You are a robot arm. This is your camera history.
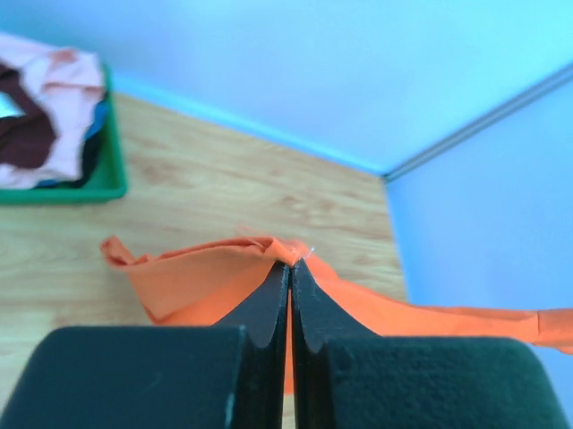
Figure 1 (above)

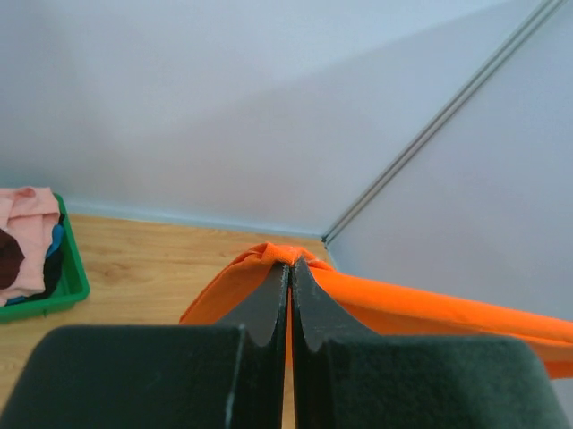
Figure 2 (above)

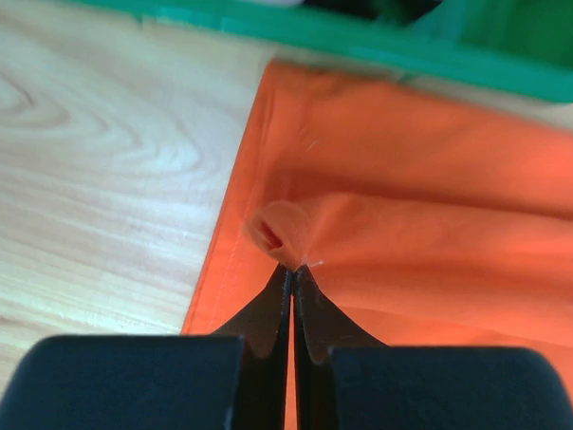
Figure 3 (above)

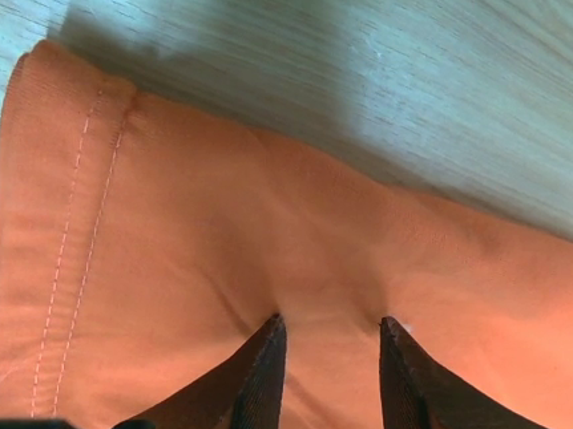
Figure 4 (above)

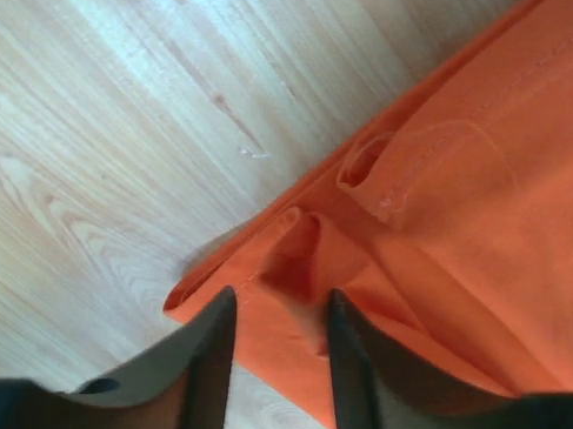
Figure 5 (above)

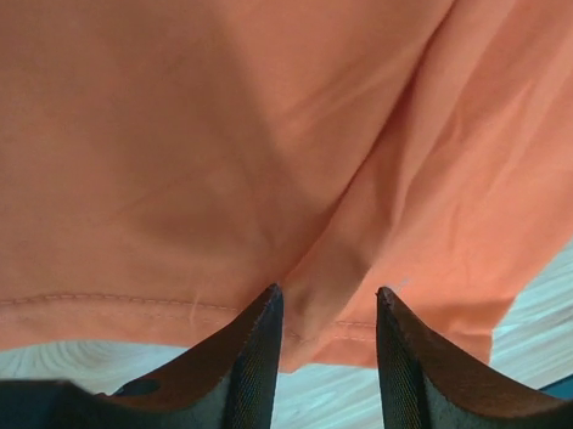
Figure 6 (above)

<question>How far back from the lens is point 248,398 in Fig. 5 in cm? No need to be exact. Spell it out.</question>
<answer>Twenty-three centimetres</answer>
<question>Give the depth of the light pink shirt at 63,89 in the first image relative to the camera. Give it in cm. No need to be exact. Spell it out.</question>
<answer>Fifty-one centimetres</answer>
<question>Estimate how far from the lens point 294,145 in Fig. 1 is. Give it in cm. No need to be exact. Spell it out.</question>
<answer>Eighty-nine centimetres</answer>
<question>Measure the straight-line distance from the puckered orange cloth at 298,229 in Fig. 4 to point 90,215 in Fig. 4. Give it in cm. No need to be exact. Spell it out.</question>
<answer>Five centimetres</answer>
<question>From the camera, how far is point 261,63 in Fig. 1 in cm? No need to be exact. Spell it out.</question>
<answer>Sixty-six centimetres</answer>
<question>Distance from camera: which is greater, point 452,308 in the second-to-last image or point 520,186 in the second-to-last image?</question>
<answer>Point 452,308 in the second-to-last image</answer>
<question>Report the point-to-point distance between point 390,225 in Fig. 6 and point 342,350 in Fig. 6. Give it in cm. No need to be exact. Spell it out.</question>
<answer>Six centimetres</answer>
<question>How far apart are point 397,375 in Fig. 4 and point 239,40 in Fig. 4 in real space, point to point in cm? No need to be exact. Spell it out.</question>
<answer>Seven centimetres</answer>
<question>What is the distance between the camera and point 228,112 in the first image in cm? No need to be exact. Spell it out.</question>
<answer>Seventy-eight centimetres</answer>
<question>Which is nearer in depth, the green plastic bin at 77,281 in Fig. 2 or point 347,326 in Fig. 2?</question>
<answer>Point 347,326 in Fig. 2</answer>
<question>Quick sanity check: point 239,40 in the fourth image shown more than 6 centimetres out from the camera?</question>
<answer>Yes</answer>
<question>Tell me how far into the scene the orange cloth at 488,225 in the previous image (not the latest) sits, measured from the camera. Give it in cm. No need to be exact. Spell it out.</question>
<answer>Fourteen centimetres</answer>
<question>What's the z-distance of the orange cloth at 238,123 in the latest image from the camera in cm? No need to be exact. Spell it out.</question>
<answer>Thirteen centimetres</answer>
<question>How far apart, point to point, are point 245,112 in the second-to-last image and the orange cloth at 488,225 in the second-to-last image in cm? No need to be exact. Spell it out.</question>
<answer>Eight centimetres</answer>
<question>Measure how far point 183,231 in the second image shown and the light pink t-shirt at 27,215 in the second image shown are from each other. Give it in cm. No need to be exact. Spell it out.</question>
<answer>Thirty-four centimetres</answer>
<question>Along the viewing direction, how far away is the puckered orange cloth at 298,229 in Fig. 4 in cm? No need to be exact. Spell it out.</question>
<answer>Thirteen centimetres</answer>
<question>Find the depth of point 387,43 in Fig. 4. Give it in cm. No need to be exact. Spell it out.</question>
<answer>Eleven centimetres</answer>
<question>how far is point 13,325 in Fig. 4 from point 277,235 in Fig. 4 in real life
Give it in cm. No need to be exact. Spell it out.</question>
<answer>Seven centimetres</answer>
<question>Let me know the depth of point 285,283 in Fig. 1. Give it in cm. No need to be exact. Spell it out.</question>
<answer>Eleven centimetres</answer>
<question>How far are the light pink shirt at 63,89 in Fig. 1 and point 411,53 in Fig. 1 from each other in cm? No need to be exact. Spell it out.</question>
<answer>Sixty-one centimetres</answer>
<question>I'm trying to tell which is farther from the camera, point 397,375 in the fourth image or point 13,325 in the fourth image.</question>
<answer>Point 13,325 in the fourth image</answer>
